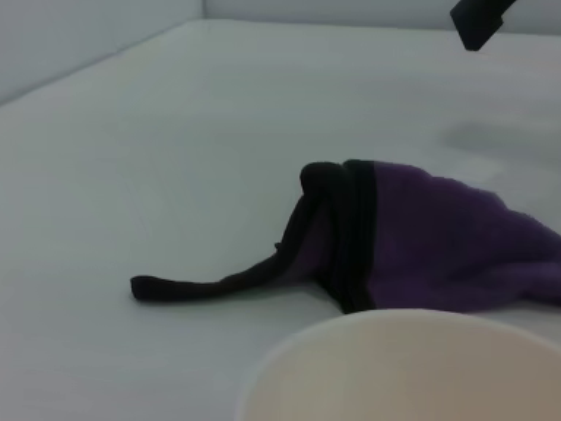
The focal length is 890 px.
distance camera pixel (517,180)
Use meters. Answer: It's about 0.476 metres away.
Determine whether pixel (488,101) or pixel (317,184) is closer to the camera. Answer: Pixel (317,184) is closer.
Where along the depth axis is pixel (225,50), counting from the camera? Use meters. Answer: That's 0.741 metres.
